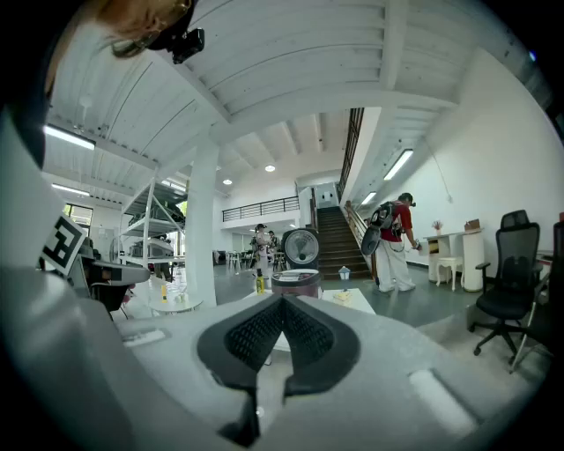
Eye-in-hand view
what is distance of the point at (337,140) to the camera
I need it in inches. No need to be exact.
Looks like 239 inches.
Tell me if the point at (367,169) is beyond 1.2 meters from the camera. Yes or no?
yes
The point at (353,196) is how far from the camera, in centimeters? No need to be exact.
About 434 centimeters.
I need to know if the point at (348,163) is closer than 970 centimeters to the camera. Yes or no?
yes
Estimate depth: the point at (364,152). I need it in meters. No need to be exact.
Somewhere near 2.14 meters.
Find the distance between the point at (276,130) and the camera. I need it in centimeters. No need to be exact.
Depth: 548 centimeters.
